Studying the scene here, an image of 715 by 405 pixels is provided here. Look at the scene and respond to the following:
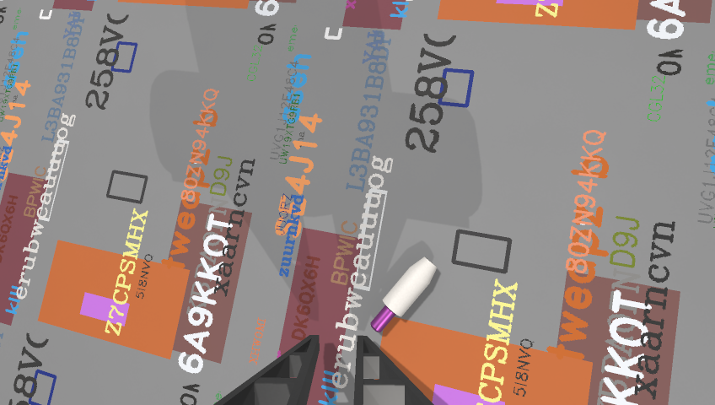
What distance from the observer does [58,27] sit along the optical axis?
209mm

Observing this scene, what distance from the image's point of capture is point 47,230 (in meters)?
0.19

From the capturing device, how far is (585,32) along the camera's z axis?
153 millimetres

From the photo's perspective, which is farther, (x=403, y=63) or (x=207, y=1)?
(x=207, y=1)

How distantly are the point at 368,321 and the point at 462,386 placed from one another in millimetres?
44

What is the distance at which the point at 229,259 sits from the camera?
17.2cm

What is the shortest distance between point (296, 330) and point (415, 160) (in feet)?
0.29

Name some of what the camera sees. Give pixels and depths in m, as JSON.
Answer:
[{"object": "plug", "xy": [405, 293], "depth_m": 0.145}]

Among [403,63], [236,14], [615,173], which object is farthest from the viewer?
[236,14]

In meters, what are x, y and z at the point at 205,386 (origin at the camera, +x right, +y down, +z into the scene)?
(-0.068, 0.082, 0.167)

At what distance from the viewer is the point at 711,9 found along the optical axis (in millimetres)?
145

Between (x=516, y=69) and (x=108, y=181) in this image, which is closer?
(x=516, y=69)

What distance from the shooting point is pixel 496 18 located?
16.1 cm

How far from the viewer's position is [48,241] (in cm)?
19.3

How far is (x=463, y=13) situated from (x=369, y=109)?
2.30 inches

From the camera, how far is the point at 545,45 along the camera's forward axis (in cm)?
15.6

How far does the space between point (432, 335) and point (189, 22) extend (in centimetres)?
19.1

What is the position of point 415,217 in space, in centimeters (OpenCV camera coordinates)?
(2.4, 0.6, 15.8)
